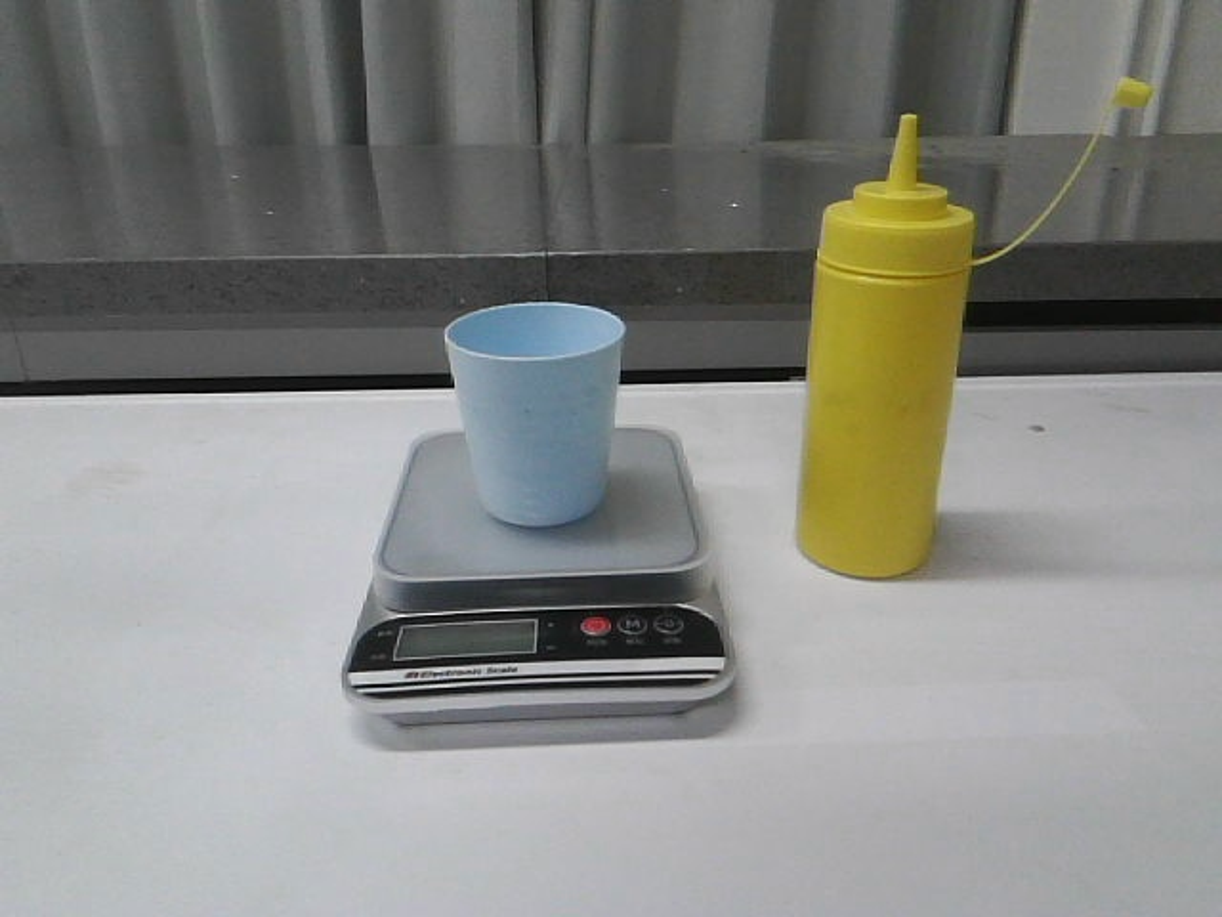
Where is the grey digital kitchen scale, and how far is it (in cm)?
(474, 616), 37.7 cm
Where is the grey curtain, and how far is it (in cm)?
(75, 73), 126.4 cm
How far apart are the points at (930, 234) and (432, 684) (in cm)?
26.0
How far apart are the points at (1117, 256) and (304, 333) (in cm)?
55.7
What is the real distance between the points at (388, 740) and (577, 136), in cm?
99.8
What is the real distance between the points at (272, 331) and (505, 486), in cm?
34.2
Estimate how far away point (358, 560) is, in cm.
45.6
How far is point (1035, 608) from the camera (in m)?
0.410
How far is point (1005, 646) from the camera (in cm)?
38.7
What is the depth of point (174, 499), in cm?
52.0
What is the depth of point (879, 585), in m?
0.431
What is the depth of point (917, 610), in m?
0.413
